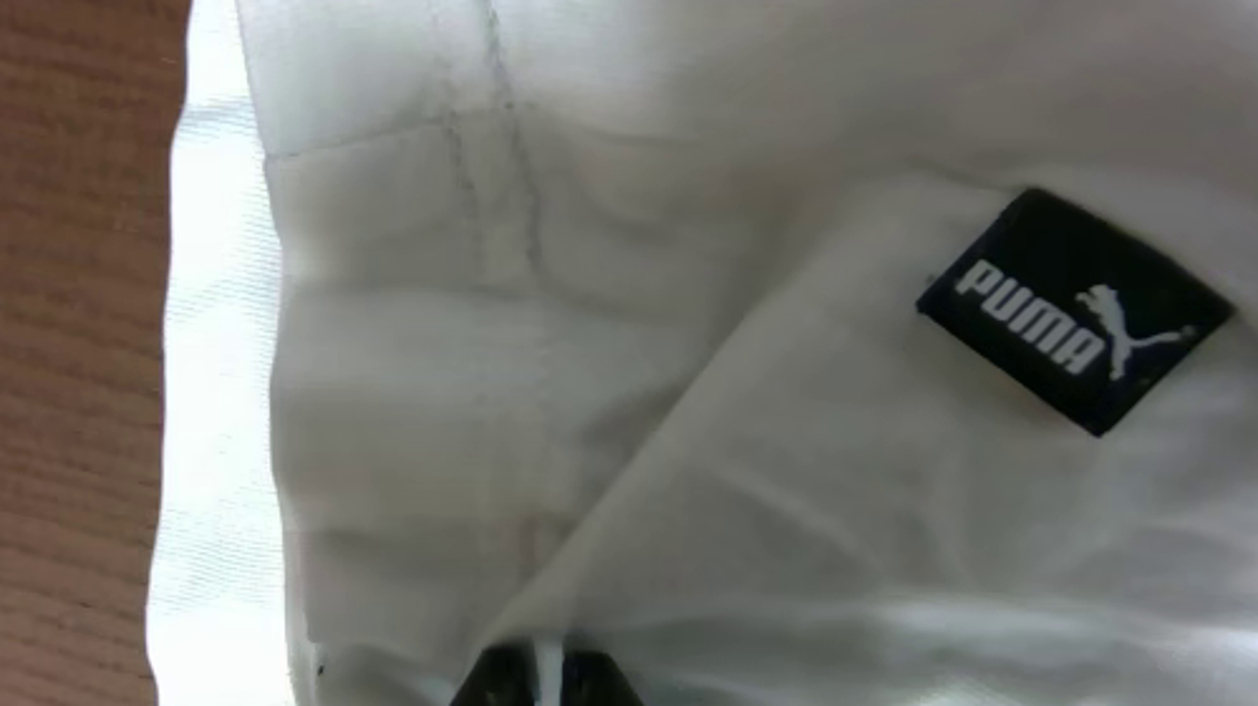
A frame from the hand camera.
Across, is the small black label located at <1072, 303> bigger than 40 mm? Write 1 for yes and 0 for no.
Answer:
0
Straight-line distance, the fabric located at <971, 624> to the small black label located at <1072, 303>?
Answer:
3.5 cm
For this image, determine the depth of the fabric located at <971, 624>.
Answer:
8.7 cm
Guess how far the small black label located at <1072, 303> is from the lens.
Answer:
7.9 cm
